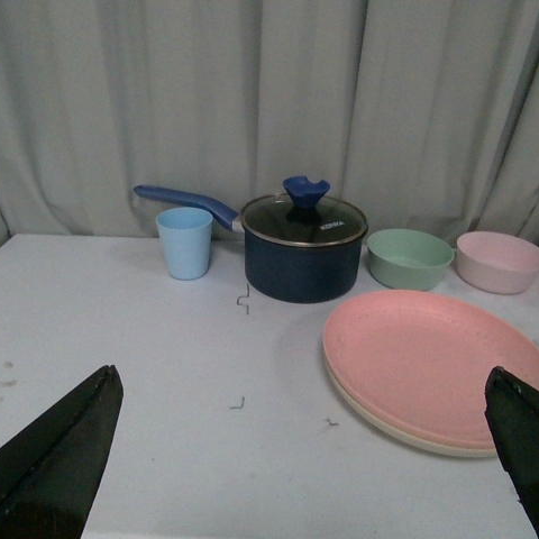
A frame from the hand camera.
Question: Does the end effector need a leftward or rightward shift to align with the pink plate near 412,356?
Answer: Right, judging by the image.

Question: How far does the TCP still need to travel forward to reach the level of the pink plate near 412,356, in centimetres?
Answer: That'd be 29.6 cm.

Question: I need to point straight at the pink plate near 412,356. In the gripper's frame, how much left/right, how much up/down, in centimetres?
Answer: Move the gripper 16.3 cm to the right and 24.7 cm down.

